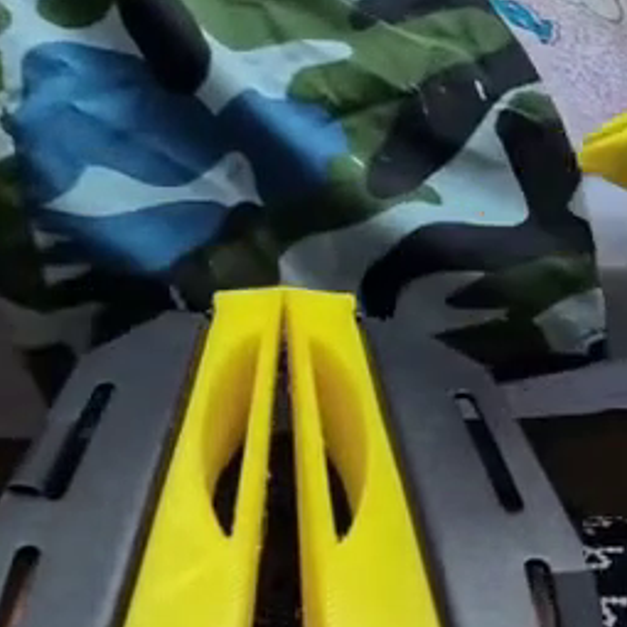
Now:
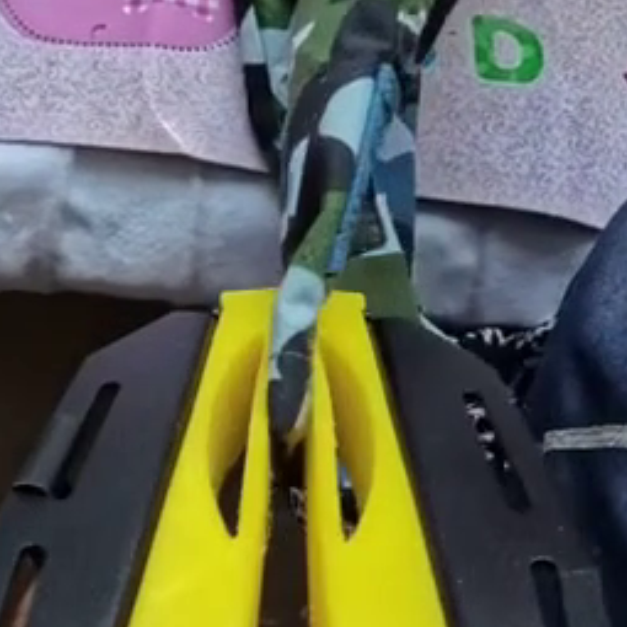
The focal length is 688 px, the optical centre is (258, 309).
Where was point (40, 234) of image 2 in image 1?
out of view
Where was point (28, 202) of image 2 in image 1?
out of view
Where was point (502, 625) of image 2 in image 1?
on the gripper
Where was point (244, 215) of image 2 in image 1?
out of view
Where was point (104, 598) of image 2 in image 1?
on the gripper
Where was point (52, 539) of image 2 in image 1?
on the gripper
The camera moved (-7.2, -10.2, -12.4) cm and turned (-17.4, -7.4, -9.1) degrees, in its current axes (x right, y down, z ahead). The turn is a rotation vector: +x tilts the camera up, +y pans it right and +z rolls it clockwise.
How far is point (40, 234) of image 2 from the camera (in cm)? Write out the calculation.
Match in image 1: out of view, so can't triangulate
Depth ≈ 33.3 cm
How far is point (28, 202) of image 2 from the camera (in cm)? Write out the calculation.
Match in image 1: out of view, so can't triangulate
Depth ≈ 32.7 cm
